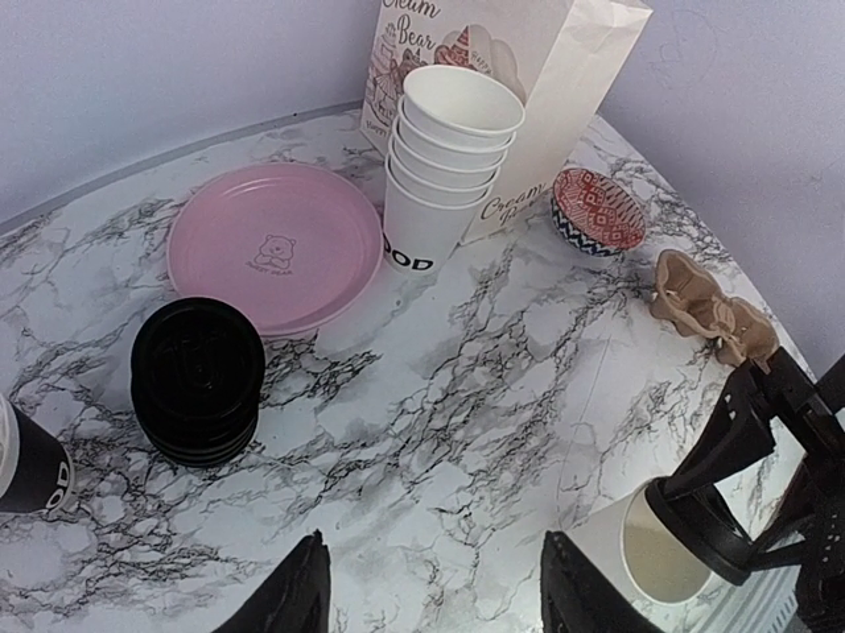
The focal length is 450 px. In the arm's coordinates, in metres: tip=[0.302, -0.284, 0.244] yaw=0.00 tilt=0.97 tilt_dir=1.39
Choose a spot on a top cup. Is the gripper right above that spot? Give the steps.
Top cup: at (456, 104)
Where the gripper would land: (358, 555)
Error right in the picture ~ 0.041 m
Error up in the picture ~ 0.303 m
Picture right, in the arm's axes = (cos(yaw), sin(yaw)) = (cos(0.00), sin(0.00)) = (1.000, 0.000)
Picture up, in the arm's axes = (-sin(yaw), cos(yaw)) = (0.000, 1.000)
Move = error right * picture right + error up * picture up = 0.041 * (1.000, 0.000) + 0.303 * (0.000, 1.000) = (0.041, 0.303) m
Goal = tip + move = (0.302, -0.284) + (0.041, 0.303) = (0.343, 0.019) m
Distance to move = sqrt(0.041**2 + 0.303**2) = 0.306 m
Lined up (within 0.02 m)? 0.306 >= 0.02, so no
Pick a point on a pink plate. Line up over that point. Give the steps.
Pink plate: at (277, 240)
Where the gripper would land: (358, 555)
Error right in the picture ~ -0.092 m
Error up in the picture ~ 0.269 m
Picture right, in the arm's axes = (cos(yaw), sin(yaw)) = (cos(0.00), sin(0.00)) = (1.000, 0.000)
Picture up, in the arm's axes = (-sin(yaw), cos(yaw)) = (0.000, 1.000)
Move = error right * picture right + error up * picture up = -0.092 * (1.000, 0.000) + 0.269 * (0.000, 1.000) = (-0.092, 0.269) m
Goal = tip + move = (0.302, -0.284) + (-0.092, 0.269) = (0.210, -0.015) m
Distance to move = sqrt((-0.092)**2 + 0.269**2) = 0.284 m
Lined up already (within 0.02 m)? 0.284 >= 0.02, so no
